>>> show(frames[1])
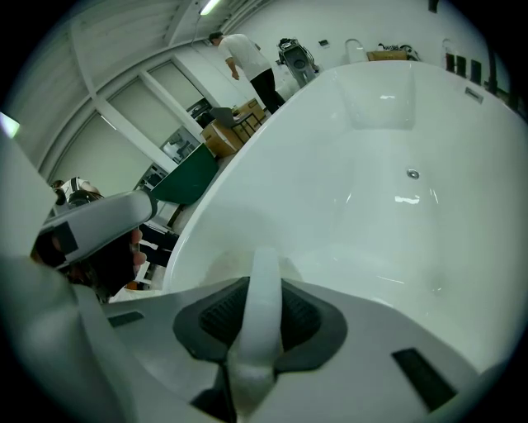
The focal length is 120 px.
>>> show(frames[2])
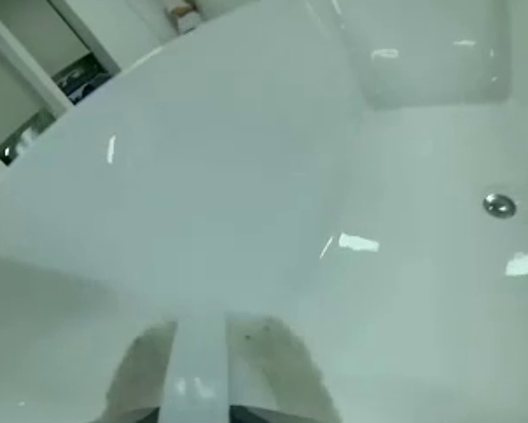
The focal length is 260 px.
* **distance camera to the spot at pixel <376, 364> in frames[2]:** 34cm
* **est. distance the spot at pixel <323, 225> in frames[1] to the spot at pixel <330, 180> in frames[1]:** 18cm
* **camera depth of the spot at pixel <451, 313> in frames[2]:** 35cm
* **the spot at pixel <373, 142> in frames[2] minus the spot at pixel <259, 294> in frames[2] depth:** 34cm
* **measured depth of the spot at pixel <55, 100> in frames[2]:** 205cm
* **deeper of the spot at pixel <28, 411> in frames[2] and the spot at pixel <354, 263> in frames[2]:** The spot at pixel <354, 263> in frames[2]
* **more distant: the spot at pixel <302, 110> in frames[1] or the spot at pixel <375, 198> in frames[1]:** The spot at pixel <375, 198> in frames[1]
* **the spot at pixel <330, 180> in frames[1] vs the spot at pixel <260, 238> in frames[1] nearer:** The spot at pixel <260, 238> in frames[1]
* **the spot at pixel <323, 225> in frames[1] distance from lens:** 42cm
